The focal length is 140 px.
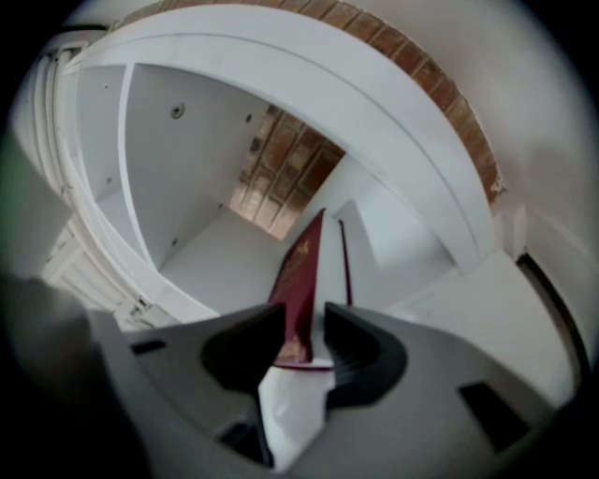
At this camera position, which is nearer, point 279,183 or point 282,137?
point 282,137

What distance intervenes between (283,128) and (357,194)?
0.232 metres

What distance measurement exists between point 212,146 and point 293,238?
263mm

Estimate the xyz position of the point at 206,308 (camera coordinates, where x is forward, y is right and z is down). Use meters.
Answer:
(0.181, -0.149, 0.116)

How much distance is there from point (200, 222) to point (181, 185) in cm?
11.2

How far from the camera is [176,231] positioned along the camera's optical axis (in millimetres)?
171

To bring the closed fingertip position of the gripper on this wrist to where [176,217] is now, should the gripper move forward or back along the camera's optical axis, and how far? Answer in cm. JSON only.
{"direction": "forward", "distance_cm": 5.1}

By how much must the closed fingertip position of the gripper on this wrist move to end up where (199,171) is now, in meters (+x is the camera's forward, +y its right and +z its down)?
(0.049, -0.130, -0.138)

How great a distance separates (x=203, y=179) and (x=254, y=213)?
0.272 metres

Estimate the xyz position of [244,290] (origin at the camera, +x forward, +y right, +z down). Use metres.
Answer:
(0.231, -0.101, 0.100)

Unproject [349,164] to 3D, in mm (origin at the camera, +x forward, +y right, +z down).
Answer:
(235, 88, -129)

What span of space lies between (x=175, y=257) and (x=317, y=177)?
0.353 meters

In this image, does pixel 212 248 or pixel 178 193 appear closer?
pixel 178 193

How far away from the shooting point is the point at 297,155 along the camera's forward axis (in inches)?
12.67

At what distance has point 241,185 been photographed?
15.50 inches

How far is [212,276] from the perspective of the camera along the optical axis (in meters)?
0.214

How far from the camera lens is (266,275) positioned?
274mm

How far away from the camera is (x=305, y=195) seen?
0.383 m

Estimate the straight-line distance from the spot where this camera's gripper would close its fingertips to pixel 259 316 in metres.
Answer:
0.036

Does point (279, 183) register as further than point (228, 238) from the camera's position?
Yes

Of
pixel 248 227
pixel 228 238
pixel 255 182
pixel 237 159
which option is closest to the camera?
pixel 237 159

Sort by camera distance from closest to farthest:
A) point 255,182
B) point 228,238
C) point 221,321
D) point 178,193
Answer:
point 221,321 < point 178,193 < point 228,238 < point 255,182

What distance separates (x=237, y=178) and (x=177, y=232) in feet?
0.557

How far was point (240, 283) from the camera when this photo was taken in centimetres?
23.5

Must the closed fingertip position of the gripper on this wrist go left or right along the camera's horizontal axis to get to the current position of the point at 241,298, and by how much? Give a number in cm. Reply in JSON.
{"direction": "left", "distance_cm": 9.5}

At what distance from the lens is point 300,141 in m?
0.300

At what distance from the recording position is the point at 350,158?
0.229 m
